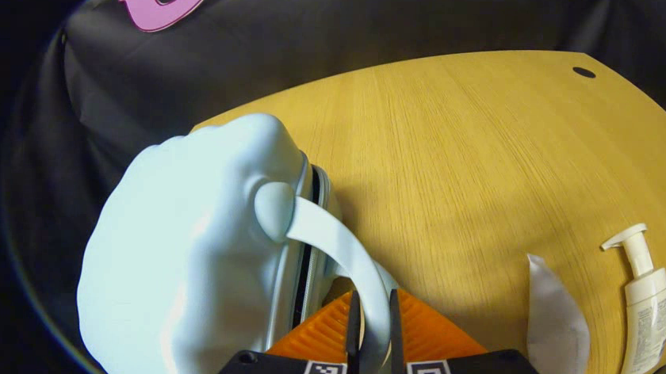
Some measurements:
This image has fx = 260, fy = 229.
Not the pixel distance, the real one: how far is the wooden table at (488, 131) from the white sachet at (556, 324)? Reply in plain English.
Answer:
I get 24.6 cm.
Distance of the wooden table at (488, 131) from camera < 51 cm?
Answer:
Yes
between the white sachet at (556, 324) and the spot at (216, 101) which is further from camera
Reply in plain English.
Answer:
It would be the spot at (216, 101).
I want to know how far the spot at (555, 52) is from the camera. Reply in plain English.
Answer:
It's about 33.5 cm away.
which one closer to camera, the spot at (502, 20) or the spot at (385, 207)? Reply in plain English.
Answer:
I'd say the spot at (385, 207).
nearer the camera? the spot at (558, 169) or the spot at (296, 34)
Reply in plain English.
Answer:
The spot at (558, 169) is closer to the camera.
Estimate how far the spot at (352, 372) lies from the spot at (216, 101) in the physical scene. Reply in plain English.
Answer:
Close to 69.4 cm.
